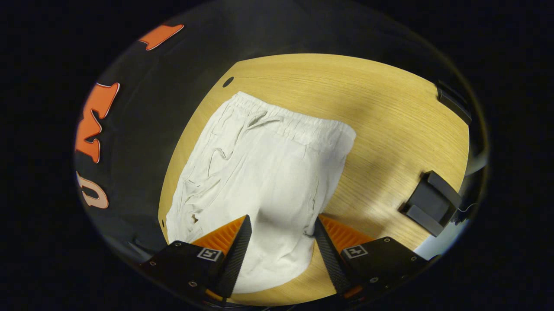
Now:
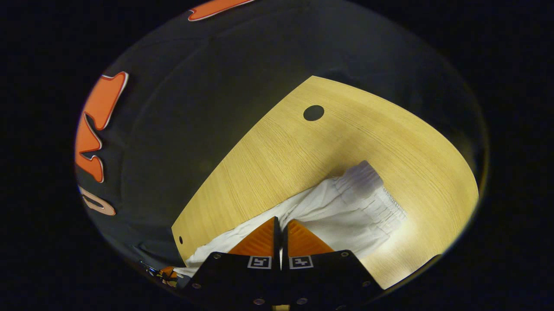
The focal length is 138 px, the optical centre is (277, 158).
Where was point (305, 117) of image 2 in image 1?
[223, 86]
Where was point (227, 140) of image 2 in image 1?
[181, 118]
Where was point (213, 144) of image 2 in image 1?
[172, 122]
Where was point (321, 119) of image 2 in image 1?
[231, 83]
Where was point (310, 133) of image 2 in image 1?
[226, 93]
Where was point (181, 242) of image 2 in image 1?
[163, 226]
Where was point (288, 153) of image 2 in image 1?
[212, 110]
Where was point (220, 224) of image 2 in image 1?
[178, 178]
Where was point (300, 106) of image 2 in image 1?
[223, 82]
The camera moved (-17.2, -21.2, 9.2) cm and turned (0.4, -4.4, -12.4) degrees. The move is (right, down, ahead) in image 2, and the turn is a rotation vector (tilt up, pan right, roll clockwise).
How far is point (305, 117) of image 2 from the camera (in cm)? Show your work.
In image 1: (223, 86)
Lens distortion: too large to triangulate
Depth ≈ 35.2 cm
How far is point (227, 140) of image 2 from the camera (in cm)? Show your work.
In image 1: (181, 118)
Lens distortion: too large to triangulate
Depth ≈ 41.4 cm
